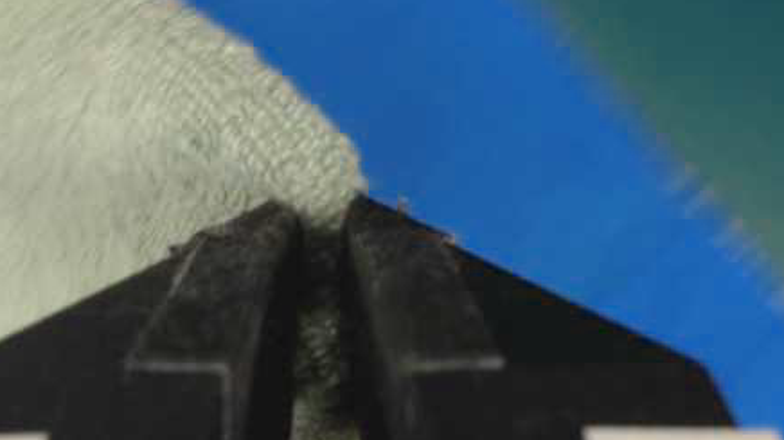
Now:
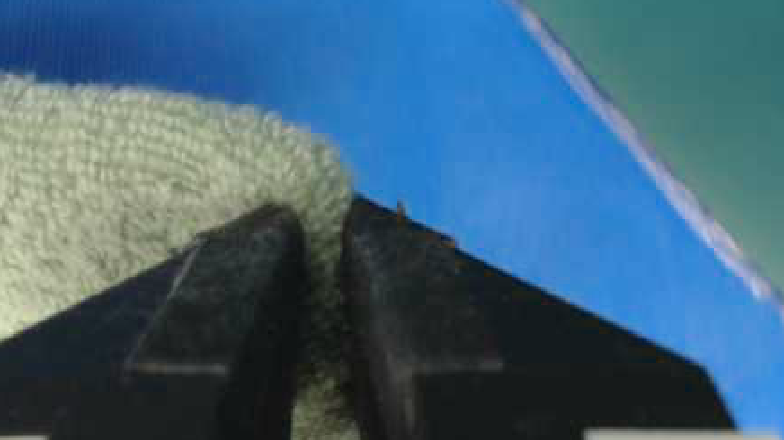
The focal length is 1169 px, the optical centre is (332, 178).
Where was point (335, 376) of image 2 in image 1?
moved
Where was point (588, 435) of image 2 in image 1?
on the gripper
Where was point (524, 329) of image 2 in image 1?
on the gripper
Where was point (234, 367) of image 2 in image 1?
on the gripper
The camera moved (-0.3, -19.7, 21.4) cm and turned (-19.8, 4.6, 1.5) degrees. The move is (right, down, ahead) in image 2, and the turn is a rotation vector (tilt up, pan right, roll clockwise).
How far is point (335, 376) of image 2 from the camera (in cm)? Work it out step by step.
In image 1: it moved, so can't triangulate
Depth by eye ≈ 14.3 cm
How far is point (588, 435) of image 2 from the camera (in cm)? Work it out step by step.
In image 1: it moves with the camera, so can't triangulate
Depth by eye ≈ 8.0 cm
